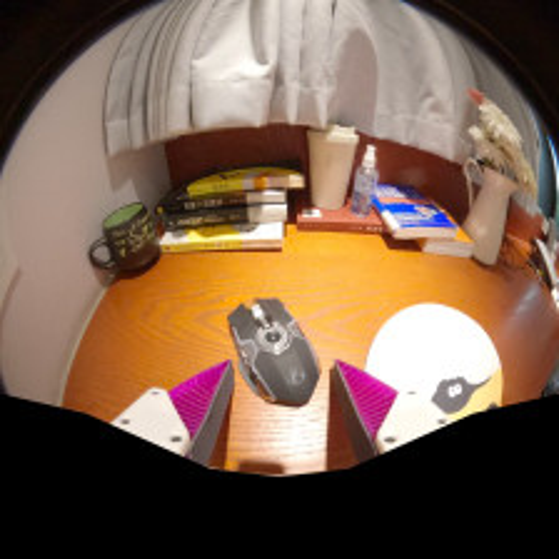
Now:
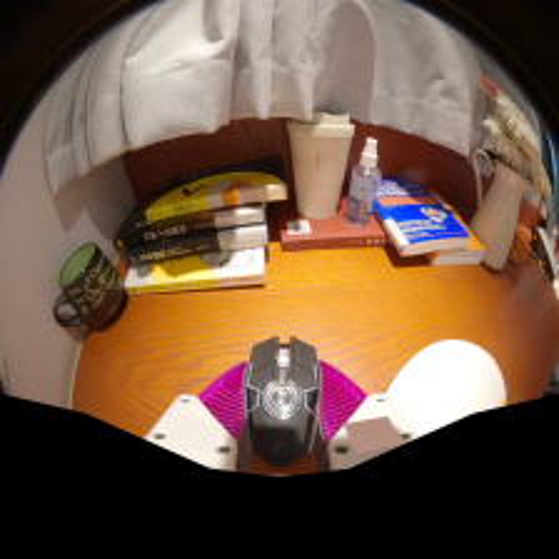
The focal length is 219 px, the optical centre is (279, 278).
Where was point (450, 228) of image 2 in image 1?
[438, 221]
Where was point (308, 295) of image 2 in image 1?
[315, 260]
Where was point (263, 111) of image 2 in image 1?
[291, 118]
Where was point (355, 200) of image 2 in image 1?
[358, 194]
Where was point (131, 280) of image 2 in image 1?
[166, 240]
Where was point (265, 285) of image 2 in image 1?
[282, 251]
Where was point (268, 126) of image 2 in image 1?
[291, 134]
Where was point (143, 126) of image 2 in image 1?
[210, 114]
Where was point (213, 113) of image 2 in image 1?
[260, 115]
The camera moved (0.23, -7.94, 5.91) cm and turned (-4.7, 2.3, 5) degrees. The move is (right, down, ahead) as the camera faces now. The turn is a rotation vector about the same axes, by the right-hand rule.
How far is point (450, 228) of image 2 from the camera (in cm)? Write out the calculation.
In image 1: (438, 221)
Lens distortion: too large to triangulate
Estimated depth ~ 26.1 cm
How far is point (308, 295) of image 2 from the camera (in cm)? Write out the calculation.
In image 1: (315, 260)
Lens distortion: small
With the camera's turn undone = (315, 260) rotated by (4.7, -2.3, -5) degrees = (304, 239)
Disparity in y = 239 - 295 = -56 px
Pixels from centre = 239 - 278 = -39 px
Depth = (focal length * move down - pixels from centre * move ahead) / disparity = (219 * (-7.94) - (-39) * 5.91) / (-56) = (-1738.86 - (-230.49)) / (-56) = -1508.37 / (-56) = 26.9 cm
